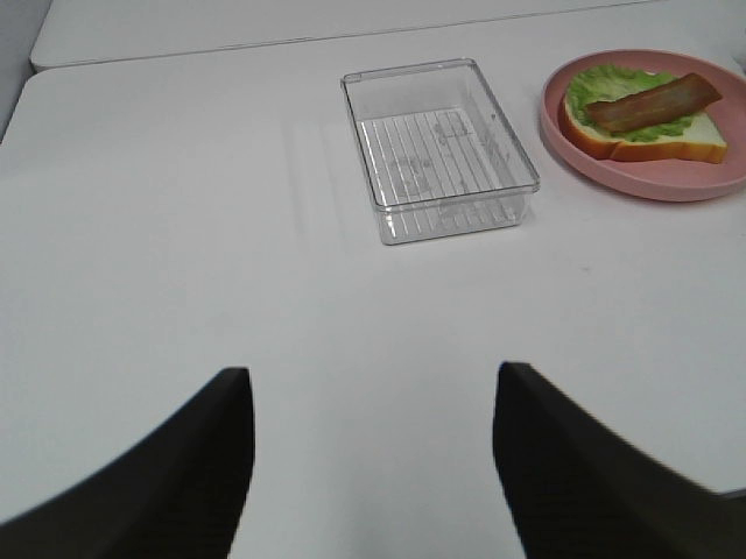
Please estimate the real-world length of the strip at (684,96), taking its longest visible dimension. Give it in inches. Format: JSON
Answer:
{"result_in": 5}
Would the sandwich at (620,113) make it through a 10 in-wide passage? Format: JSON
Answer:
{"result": true}
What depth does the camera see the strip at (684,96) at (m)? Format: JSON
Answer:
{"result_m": 0.54}
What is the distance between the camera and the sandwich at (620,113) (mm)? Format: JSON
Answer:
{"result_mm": 533}
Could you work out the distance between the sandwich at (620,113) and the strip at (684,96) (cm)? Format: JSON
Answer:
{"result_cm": 7}
